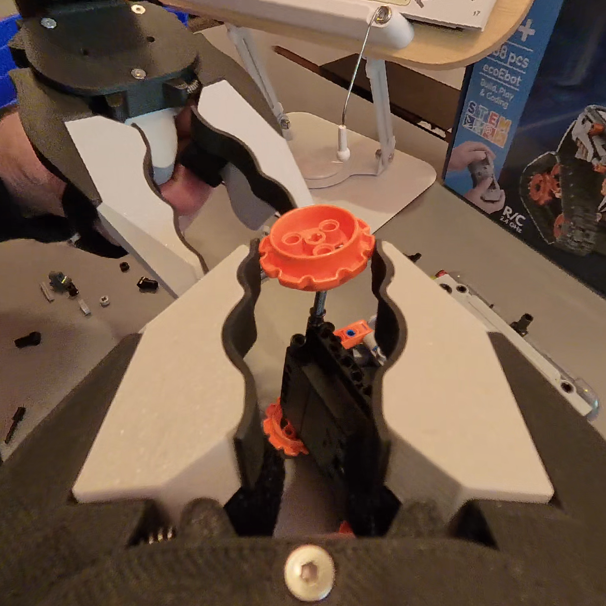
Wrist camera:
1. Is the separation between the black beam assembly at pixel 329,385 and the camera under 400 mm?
Yes.
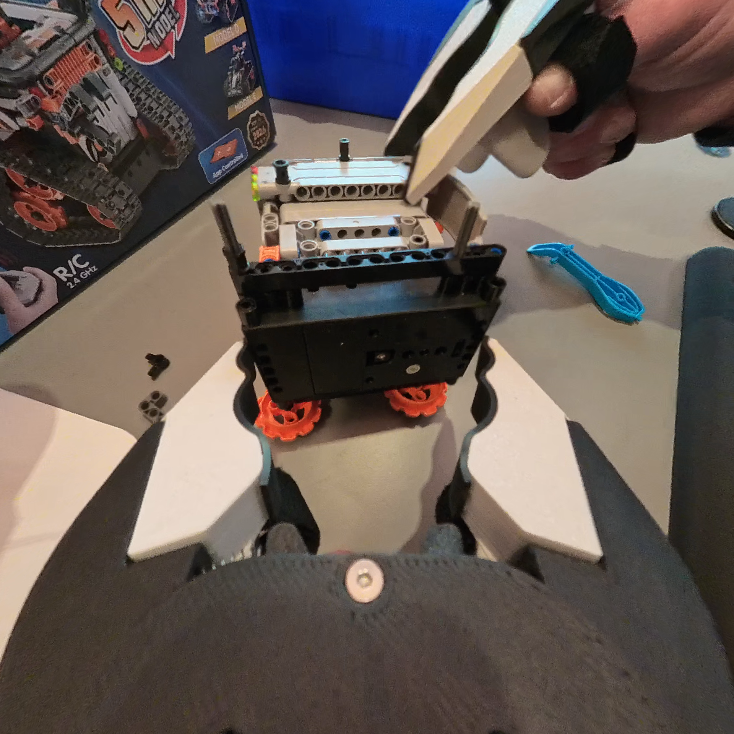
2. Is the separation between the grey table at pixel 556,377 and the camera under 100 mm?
No.
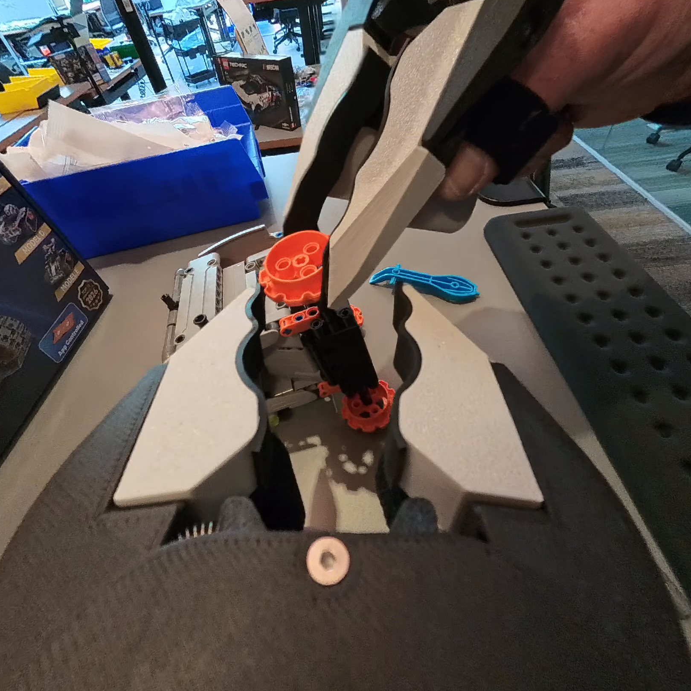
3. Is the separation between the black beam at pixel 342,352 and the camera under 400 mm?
Yes.
